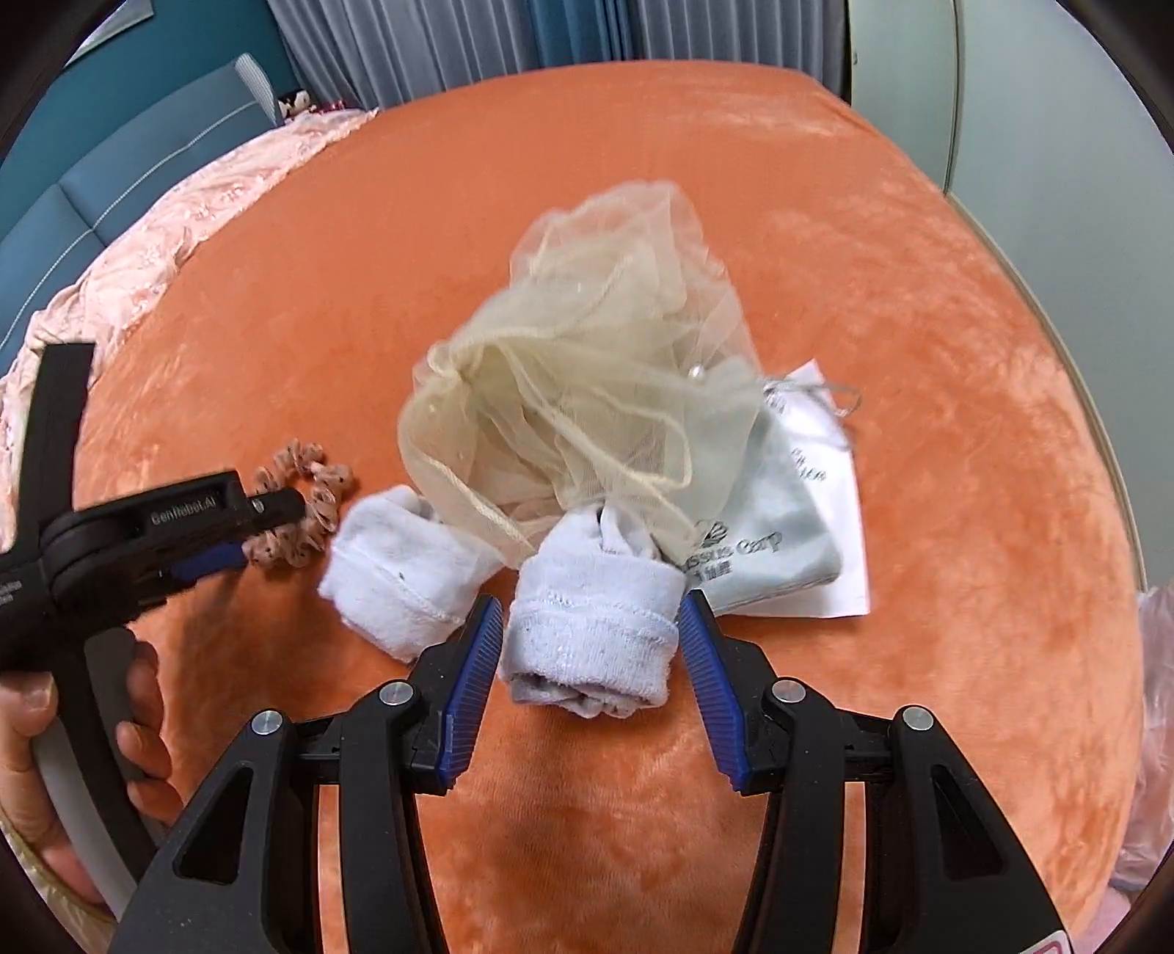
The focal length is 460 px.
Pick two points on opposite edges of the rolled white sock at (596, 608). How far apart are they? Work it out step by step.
Physical size ≈ 6.2 cm
Edges: (576, 713), (617, 508)
Size in the image = √((617 - 576)² + (713 - 508)²) = 209 px
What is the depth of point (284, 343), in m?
0.301
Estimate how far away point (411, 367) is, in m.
0.249
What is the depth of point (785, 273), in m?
0.245
